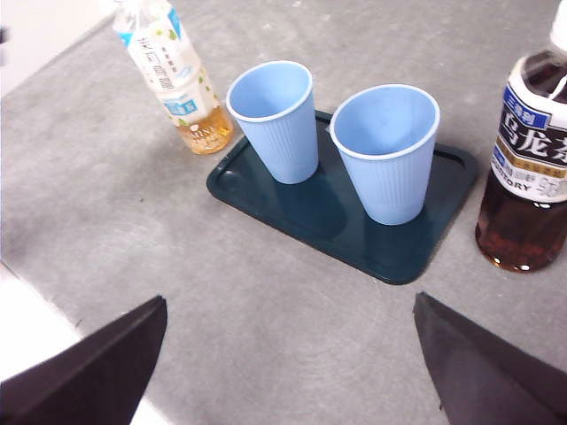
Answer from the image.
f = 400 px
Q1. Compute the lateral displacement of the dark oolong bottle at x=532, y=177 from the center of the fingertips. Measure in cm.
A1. 14.4 cm right to line up with the dark oolong bottle at x=532, y=177.

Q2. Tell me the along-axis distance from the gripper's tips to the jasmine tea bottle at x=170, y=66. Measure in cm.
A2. Approximately 33.8 cm.

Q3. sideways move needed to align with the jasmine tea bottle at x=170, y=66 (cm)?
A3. From here, 12.5 cm left.

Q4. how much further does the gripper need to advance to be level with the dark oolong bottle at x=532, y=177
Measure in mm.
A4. Something like 128 mm.

